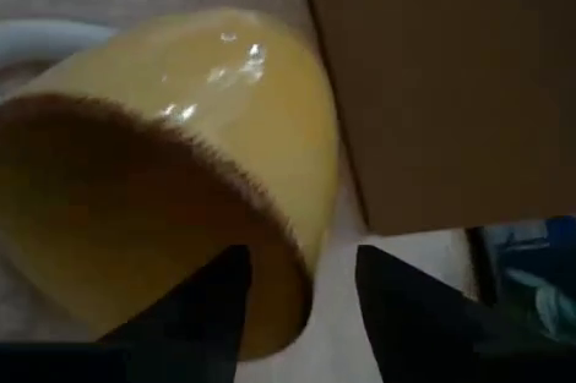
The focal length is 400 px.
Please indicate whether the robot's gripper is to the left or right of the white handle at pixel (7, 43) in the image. Right
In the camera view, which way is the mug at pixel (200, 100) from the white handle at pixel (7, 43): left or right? Right
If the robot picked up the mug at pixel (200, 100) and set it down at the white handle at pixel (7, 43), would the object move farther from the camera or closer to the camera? Farther
